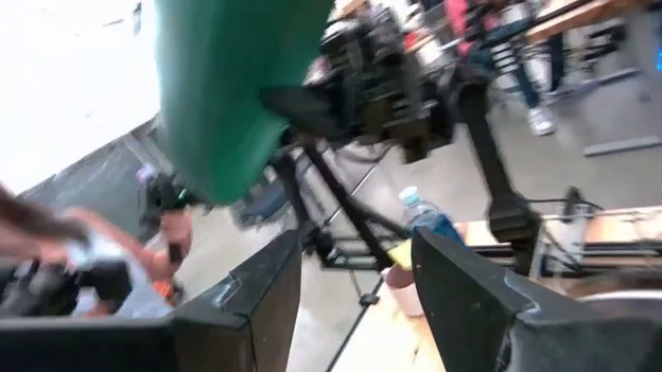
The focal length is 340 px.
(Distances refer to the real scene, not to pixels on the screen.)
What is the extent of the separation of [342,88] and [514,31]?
2404 millimetres

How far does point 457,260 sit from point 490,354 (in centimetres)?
2.0

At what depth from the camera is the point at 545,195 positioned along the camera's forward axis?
2266 millimetres

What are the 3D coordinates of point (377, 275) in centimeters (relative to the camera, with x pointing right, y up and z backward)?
(13.2, -25.6, -98.8)

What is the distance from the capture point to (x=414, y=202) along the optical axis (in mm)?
667

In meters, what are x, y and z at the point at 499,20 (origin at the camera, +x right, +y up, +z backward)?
(1.205, 1.186, -2.441)

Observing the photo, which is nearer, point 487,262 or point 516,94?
point 487,262

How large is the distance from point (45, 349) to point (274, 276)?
0.132ft

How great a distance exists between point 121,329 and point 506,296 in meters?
0.061

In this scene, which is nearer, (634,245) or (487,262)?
(487,262)

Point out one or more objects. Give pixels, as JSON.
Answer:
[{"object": "plate", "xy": [227, 91]}]

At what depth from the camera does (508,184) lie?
2.087 ft

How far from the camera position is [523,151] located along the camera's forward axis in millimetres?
2863

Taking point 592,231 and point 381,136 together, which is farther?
point 592,231

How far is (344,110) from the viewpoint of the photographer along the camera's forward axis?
0.300 m

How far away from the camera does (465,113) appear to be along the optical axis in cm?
61.7

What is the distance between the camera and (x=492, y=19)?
8.073 ft

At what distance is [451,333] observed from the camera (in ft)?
0.267
